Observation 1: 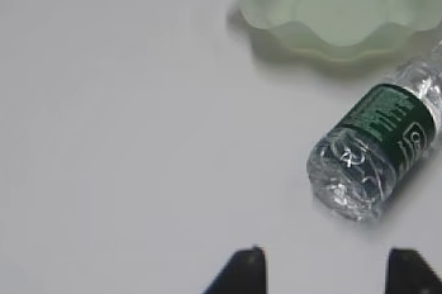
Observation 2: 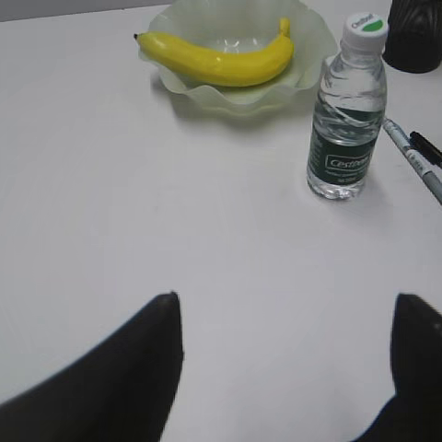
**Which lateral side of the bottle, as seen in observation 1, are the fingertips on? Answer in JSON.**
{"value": "left"}

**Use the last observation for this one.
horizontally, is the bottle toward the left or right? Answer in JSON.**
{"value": "right"}

